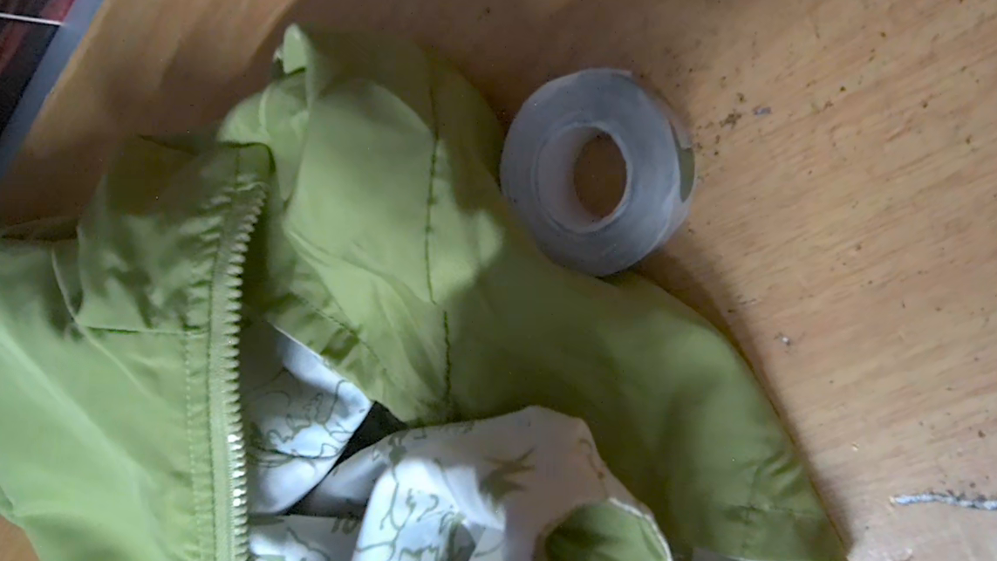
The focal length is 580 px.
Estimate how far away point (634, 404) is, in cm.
18.1
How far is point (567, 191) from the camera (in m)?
0.19
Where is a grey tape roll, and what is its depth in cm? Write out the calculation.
Pixel: (586, 105)
Endpoints: (541, 87), (654, 249)
Size in the image = sqrt((654 - 541)**2 + (249 - 87)**2) = 198 px
Actual size ~ 5.4 cm
Distance = focal length * actual size / size in the image = 580 * 5.4 / 198 = 15.8 cm
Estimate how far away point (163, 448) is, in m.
0.20
